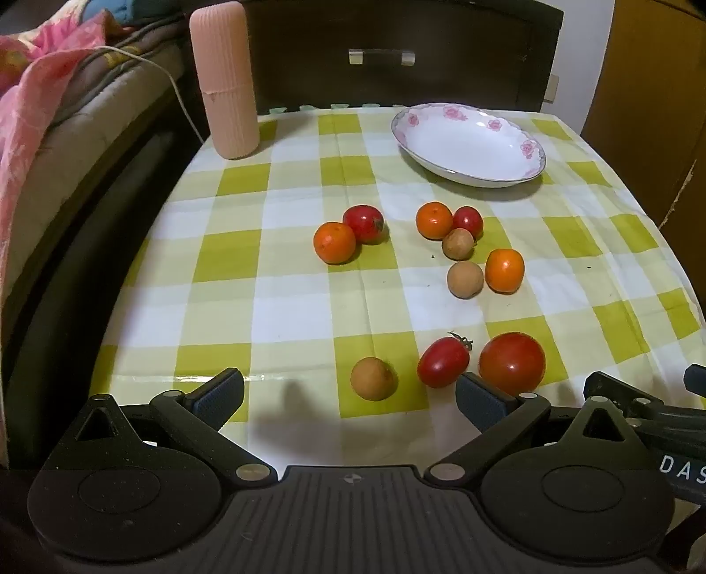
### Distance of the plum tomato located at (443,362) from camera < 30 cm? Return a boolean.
True

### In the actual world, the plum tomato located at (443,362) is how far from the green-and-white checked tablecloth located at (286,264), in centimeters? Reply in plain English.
The actual distance between the plum tomato located at (443,362) and the green-and-white checked tablecloth located at (286,264) is close to 14.0 cm.

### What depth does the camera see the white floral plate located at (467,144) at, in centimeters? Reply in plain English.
From the lens, the white floral plate located at (467,144) is about 35.4 cm away.

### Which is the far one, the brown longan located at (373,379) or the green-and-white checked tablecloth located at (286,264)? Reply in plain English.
Of the pair the brown longan located at (373,379) and the green-and-white checked tablecloth located at (286,264), the one farther out is the green-and-white checked tablecloth.

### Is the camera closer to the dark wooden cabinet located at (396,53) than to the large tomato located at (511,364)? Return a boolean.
False

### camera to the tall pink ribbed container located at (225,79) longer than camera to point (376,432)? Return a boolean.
True

